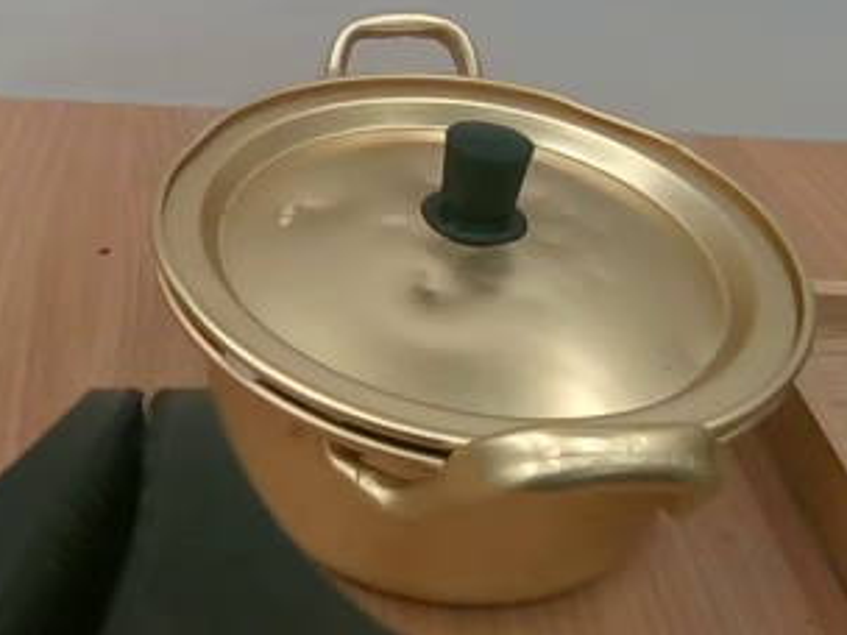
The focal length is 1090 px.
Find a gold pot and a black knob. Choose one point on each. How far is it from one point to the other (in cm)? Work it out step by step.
Gold pot: at (486, 316), depth: about 25.3 cm
Black knob: at (475, 210), depth: about 27.5 cm
Difference in the image plane: about 2.4 cm
Depth difference = 27.5 - 25.3 = 2.2 cm
Total distance = sqrt(difference in the image plane^2 + depth difference^2) = sqrt(2.4^2 + 2.2^2) = 3.3 cm
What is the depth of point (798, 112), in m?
0.498
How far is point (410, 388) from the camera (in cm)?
23.5
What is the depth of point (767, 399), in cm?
23.3
